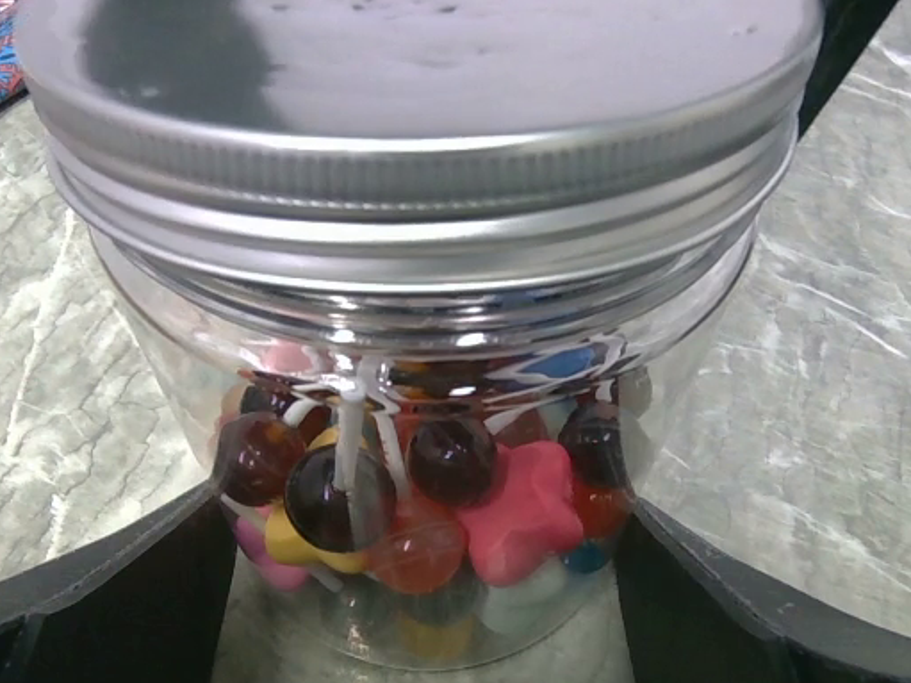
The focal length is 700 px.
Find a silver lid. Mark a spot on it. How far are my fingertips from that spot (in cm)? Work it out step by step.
Where the fingertips would meet: at (431, 508), depth ~ 14.9 cm
Silver lid: at (384, 143), depth ~ 4.8 cm
Forward = object depth - fingertip depth = 4.8 - 14.9 = -10.1 cm
Right of the fingertips ~ 0.1 cm
Down from the fingertips ~ -3.7 cm
Straight-line distance = sqrt(forward**2 + right**2 + down**2) = sqrt((-10.1)**2 + 0.1**2 + (-3.7)**2) = 10.8 cm
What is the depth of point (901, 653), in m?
0.071
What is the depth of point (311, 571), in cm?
10.4
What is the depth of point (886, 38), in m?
0.298
